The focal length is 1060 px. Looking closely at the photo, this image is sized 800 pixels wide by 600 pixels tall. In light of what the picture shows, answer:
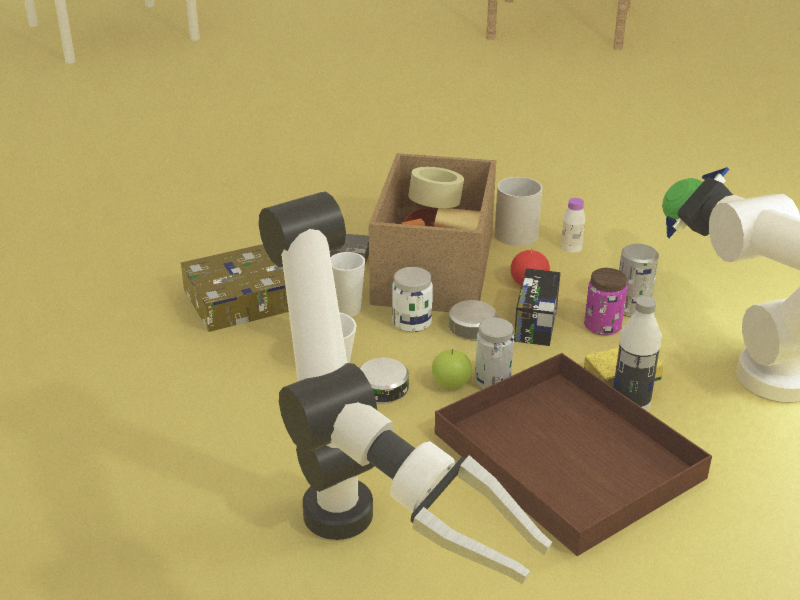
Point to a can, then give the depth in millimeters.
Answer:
[469, 318], 1860 millimeters

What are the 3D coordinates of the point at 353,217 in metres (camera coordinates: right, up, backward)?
(-0.099, 0.175, -2.246)

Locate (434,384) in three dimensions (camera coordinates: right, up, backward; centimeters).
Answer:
(5.7, -14.0, -175.7)

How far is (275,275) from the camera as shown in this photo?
1.93m

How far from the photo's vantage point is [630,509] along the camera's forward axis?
1465 mm

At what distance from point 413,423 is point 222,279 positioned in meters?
0.48

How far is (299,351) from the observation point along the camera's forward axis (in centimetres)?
118.0

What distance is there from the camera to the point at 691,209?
6.118 ft

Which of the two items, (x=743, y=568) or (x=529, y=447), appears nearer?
(x=743, y=568)

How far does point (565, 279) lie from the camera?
2.04 metres

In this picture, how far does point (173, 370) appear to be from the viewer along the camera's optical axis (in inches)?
70.36

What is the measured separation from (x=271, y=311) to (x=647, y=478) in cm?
73.9

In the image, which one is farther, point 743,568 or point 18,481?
point 18,481

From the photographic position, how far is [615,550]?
56.87 inches

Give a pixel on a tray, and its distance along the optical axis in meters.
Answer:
(572, 450), 1.613 meters

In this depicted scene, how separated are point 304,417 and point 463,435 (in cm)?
51.2

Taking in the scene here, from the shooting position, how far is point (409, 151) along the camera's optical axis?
2525mm

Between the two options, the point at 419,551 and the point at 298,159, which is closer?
the point at 419,551

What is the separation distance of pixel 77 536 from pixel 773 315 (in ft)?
3.60
